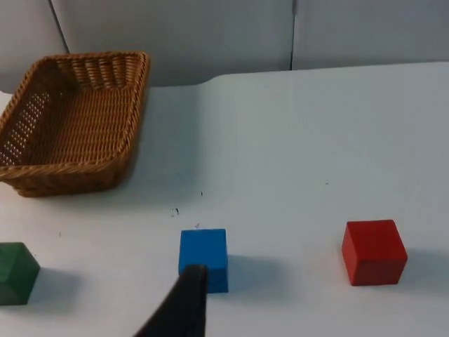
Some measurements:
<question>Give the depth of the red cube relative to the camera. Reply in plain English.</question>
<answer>Maybe 42.7 centimeters.</answer>
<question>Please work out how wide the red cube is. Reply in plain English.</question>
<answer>6.7 centimeters wide.</answer>
